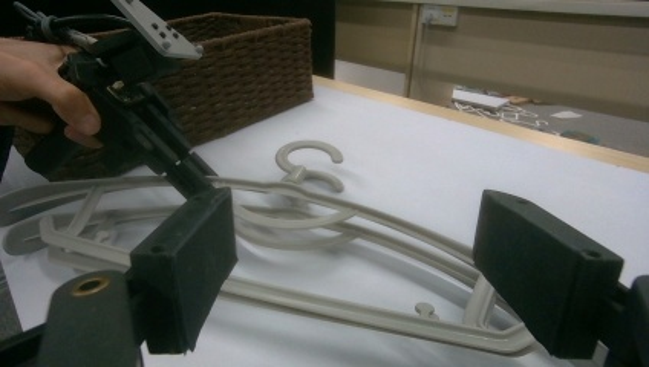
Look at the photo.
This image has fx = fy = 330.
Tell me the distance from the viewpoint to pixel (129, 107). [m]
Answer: around 0.252 m
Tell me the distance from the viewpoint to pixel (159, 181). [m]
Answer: around 0.300 m
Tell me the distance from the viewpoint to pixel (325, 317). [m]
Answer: around 0.198 m
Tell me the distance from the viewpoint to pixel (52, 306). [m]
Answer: around 0.056 m
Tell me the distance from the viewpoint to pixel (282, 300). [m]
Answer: around 0.204 m
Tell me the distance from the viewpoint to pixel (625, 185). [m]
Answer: around 0.340 m
